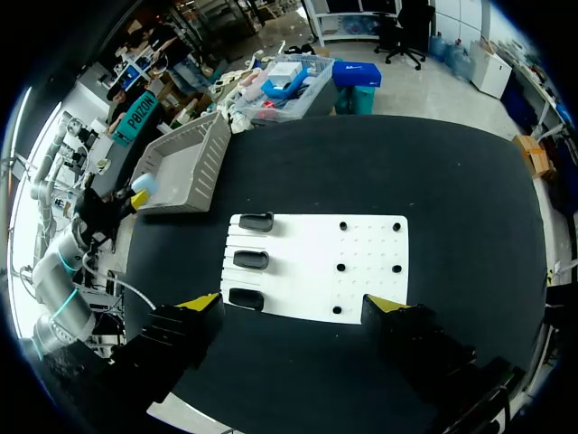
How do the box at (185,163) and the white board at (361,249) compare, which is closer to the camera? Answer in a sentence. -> For the box at (185,163) versus the white board at (361,249), closer to the camera is the white board.
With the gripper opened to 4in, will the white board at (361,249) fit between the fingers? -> no
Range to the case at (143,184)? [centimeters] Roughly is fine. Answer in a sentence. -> The camera sees the case at (143,184) at a depth of 27cm.
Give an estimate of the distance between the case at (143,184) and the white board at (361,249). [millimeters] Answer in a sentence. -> The straight-line distance between the case at (143,184) and the white board at (361,249) is 397mm.
